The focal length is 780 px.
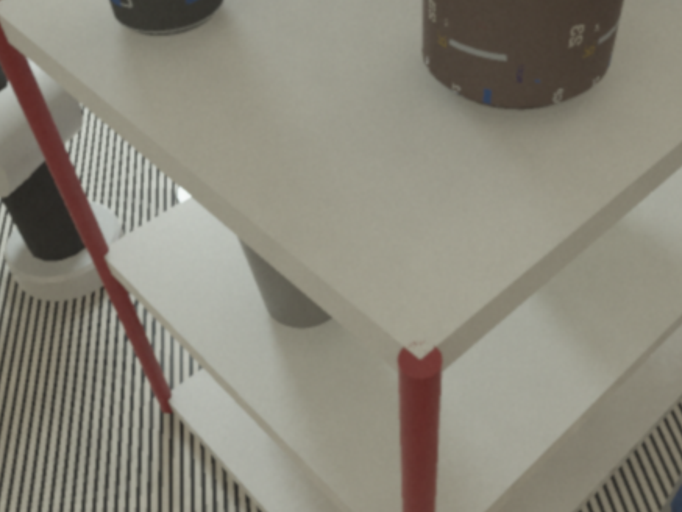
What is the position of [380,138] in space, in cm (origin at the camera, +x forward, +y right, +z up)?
(30.3, 1.5, 4.6)

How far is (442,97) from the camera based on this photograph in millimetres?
318

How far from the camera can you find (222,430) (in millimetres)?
634

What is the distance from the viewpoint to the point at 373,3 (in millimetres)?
370

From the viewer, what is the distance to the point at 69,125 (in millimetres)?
680

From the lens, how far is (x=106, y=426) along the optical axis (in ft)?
2.179

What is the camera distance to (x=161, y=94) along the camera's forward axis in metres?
0.333

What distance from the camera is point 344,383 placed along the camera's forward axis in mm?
442

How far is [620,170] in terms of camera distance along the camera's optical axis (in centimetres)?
28.1

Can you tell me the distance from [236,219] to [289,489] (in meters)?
0.361

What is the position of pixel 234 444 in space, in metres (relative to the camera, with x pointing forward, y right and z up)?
(0.624, -0.085, -0.151)

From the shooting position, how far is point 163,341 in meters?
0.722

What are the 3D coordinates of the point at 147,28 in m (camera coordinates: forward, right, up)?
(0.357, -0.088, 0.103)
